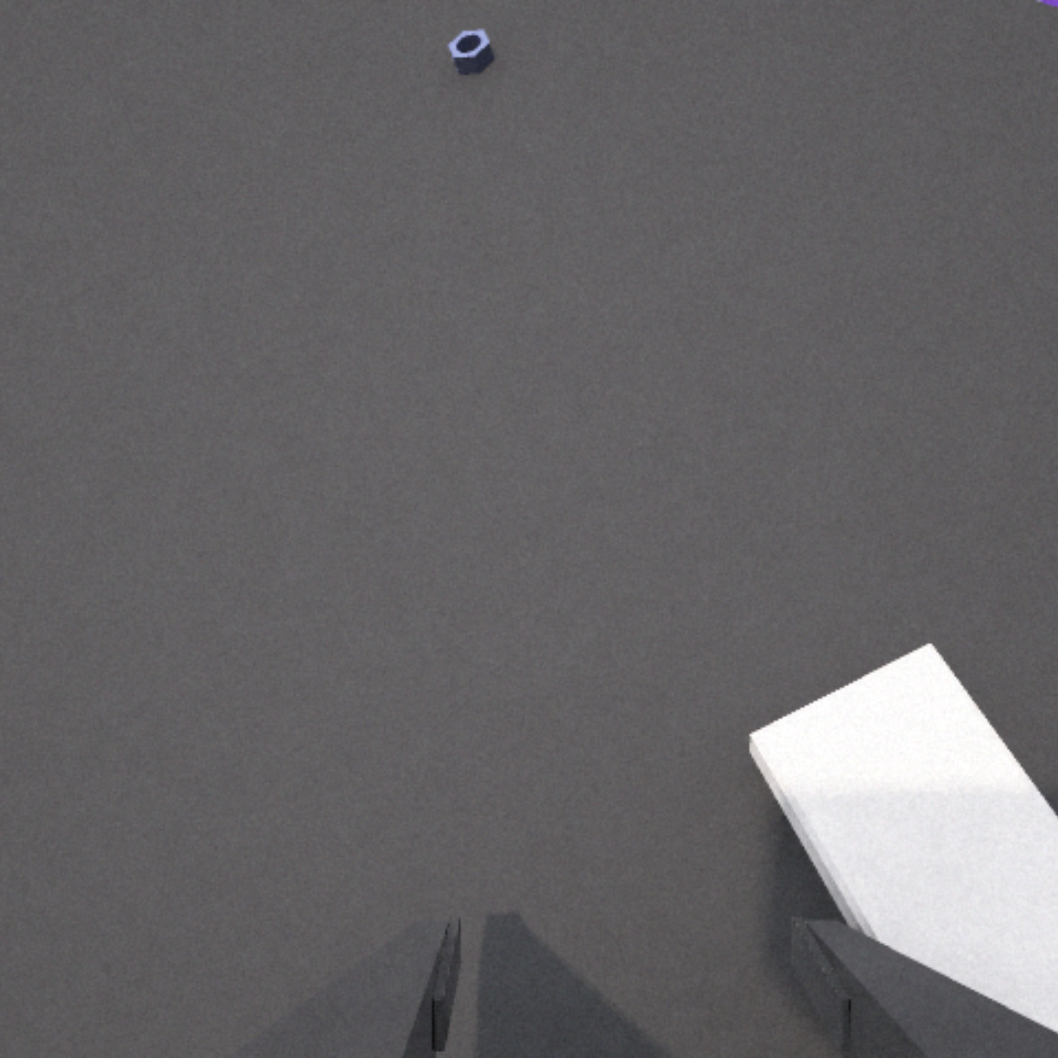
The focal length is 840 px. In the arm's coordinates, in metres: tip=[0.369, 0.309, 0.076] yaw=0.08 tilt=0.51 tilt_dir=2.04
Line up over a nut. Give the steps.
Nut: at (470, 51)
Where the gripper would land: (636, 938)
Offset right in the image ≈ -0.033 m
Offset up in the image ≈ 0.206 m
Image right, in the arm's axes = (cos(yaw), sin(yaw)) = (cos(0.08), sin(0.08)) = (0.997, 0.080)
Image up, in the arm's axes = (-sin(yaw), cos(yaw)) = (-0.080, 0.997)
Move = offset right × image right + offset up × image up = -0.033 × (0.997, 0.080) + 0.206 × (-0.080, 0.997) = (-0.049, 0.203) m
Target = tip + move = (0.369, 0.309) + (-0.049, 0.203) = (0.320, 0.512) m
Distance to move = √((-0.049)² + 0.203²) = 0.209 m
Lined up before moving (within 0.02 m)? 0.209 ≥ 0.02, so no
